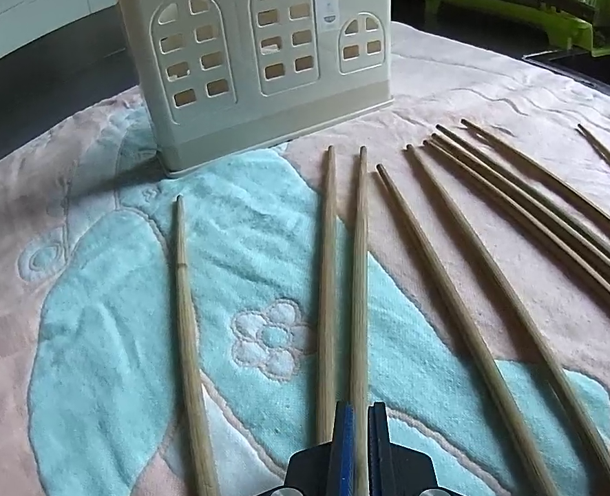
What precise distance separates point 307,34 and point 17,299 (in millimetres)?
249

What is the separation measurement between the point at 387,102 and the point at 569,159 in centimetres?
15.0

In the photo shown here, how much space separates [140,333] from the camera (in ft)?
0.600

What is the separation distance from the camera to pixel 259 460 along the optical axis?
133mm

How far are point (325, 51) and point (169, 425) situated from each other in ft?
0.831

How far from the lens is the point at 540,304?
0.548 feet

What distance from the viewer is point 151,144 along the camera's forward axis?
0.344m

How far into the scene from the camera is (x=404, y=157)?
26.9cm

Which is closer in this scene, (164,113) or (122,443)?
(122,443)

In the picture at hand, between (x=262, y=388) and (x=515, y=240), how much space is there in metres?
0.144

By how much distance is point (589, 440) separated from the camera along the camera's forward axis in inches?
4.44

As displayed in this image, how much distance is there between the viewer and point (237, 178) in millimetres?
269

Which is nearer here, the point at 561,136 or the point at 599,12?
the point at 561,136

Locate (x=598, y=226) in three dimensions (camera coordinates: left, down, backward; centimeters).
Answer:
(-16.5, -1.8, -20.1)

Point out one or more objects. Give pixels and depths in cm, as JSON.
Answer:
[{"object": "cream utensil holder", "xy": [255, 56], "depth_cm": 25.8}]

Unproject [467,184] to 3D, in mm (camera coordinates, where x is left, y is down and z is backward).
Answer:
(-96, -40, -239)

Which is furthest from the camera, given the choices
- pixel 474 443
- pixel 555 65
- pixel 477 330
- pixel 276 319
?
pixel 555 65

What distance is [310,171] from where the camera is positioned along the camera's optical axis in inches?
10.47
